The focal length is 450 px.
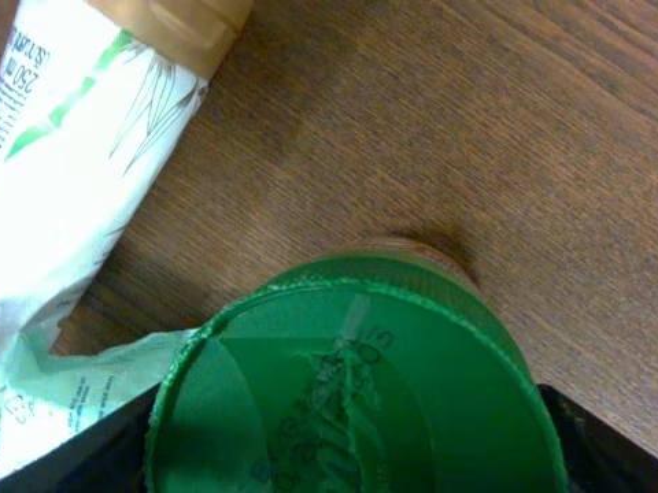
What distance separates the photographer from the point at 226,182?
0.510ft

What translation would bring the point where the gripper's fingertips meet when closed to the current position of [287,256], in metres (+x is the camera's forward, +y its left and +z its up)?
(0.058, 0.019, 0.031)

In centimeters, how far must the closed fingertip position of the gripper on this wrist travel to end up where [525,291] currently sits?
7.5

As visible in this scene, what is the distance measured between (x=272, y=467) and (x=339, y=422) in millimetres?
14

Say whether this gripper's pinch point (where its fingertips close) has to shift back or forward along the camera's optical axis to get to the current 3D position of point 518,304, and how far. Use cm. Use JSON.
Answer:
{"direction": "forward", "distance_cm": 4.4}

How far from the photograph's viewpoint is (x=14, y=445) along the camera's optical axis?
5.22 inches

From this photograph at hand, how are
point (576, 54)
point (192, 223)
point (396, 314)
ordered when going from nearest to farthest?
1. point (396, 314)
2. point (576, 54)
3. point (192, 223)

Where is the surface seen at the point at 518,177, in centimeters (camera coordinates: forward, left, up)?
(13.6, -5.9, 2.2)

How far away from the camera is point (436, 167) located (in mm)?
141

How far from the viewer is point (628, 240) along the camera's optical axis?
0.131 m

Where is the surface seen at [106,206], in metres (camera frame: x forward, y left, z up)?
(0.134, 0.065, 0.012)

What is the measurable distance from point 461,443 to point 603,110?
0.367ft

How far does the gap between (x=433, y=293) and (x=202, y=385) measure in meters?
0.041

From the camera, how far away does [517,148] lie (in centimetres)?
13.5

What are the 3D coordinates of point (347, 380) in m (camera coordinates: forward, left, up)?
(0.072, -0.003, -0.022)

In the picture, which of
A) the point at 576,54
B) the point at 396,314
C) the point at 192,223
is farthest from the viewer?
the point at 192,223

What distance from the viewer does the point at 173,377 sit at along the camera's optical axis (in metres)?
0.074

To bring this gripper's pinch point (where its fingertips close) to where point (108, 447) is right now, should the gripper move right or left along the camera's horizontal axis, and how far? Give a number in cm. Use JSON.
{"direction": "left", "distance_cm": 3.8}

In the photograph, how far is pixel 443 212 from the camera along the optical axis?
0.464ft

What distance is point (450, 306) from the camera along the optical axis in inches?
2.78

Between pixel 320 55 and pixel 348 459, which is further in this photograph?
pixel 320 55

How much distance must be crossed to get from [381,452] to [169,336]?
3.91 inches

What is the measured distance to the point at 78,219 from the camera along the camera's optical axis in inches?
5.09

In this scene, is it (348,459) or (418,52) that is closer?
(348,459)

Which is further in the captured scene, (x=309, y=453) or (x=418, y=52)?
(x=418, y=52)

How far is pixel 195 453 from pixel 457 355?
1.85 inches

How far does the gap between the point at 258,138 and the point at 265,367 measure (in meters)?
0.098
